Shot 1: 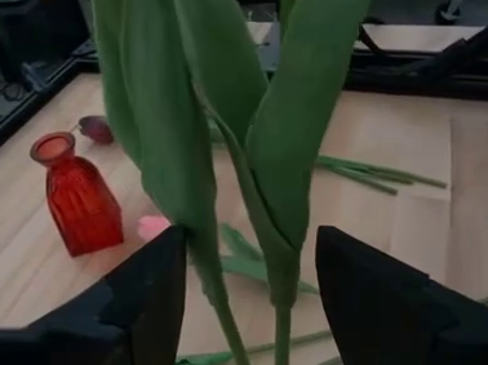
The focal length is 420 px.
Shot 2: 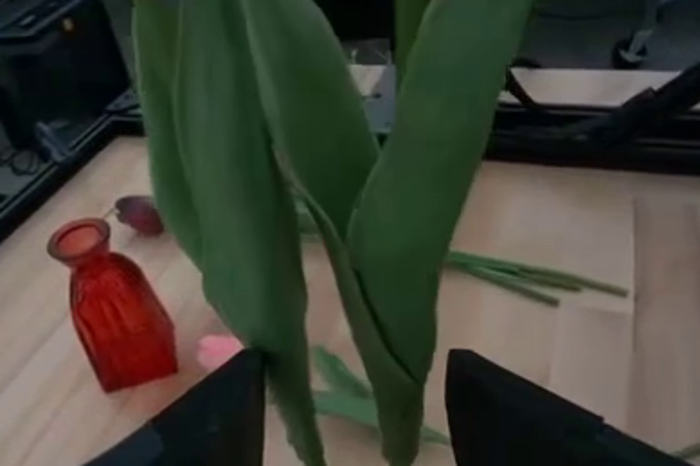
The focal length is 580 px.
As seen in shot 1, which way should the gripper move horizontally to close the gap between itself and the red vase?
left
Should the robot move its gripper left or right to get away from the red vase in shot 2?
right
